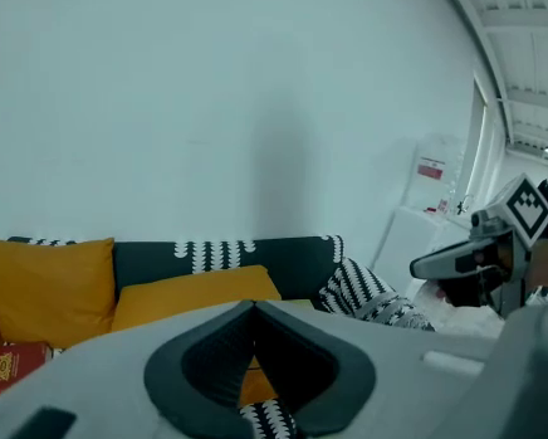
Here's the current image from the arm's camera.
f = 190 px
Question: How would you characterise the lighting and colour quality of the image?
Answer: Rather dim, with a cool bluish-green tint

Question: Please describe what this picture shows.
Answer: The picture shows a pair of dark gripper fingers above a pale surface, with yellow cushions, black-and-white patterned fabric and a white wall behind, and another device bearing a black-and-white square marker at the right.

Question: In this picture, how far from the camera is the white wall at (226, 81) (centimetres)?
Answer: 51.5 centimeters

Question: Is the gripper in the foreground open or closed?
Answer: Open

